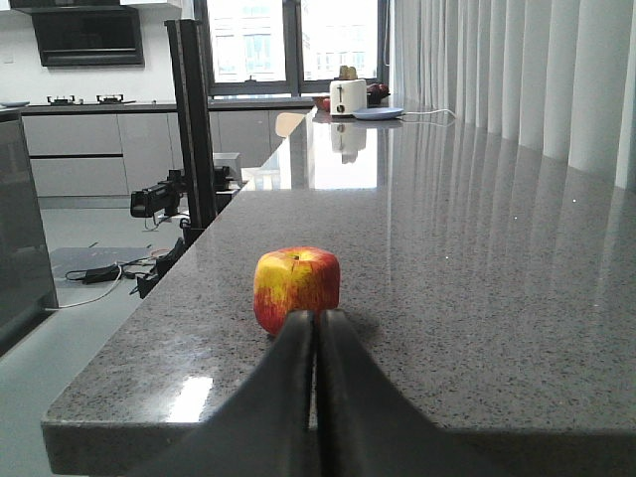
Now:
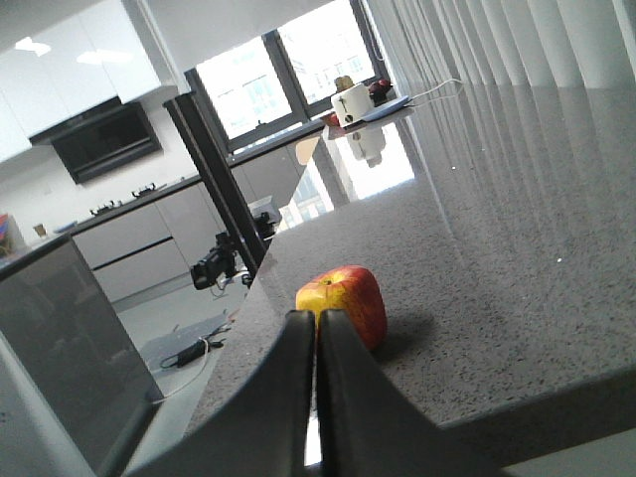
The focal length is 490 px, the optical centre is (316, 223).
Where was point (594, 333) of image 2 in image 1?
[525, 389]
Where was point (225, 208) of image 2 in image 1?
[189, 147]
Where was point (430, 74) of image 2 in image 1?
[429, 97]
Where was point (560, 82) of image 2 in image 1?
[547, 152]
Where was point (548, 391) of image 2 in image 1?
[470, 427]
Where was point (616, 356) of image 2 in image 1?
[540, 416]
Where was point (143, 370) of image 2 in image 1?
[47, 273]
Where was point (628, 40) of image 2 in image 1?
[624, 137]
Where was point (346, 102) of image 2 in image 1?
[343, 92]
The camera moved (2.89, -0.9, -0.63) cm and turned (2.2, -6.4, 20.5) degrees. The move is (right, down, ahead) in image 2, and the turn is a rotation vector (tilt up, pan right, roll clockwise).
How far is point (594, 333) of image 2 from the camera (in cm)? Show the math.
Match in image 1: (525, 389)
Lens distortion: small
Corrected for the turn = (525, 389) rotated by (-2.2, 6.4, -20.5) degrees = (648, 320)
Disparity in x = 648 - 594 = 54 px
Pixels from centre = 648 - 316 = 332 px
Depth = (focal length * move right - pixels from centre * move ahead) / disparity = (490 * 2.89 - 332 * (-0.63)) / 54 = (1416.1 - (-209.16)) / 54 = 1625.26 / 54 = 30.1 cm
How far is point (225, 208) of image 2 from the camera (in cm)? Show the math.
Match in image 1: (189, 147)
Lens distortion: small
Corrected for the turn = (189, 147) rotated by (-2.2, 6.4, -20.5) degrees = (231, 206)
Disparity in x = 231 - 225 = 6 px, too small to triangulate
Depth by eye: about 223.1 cm
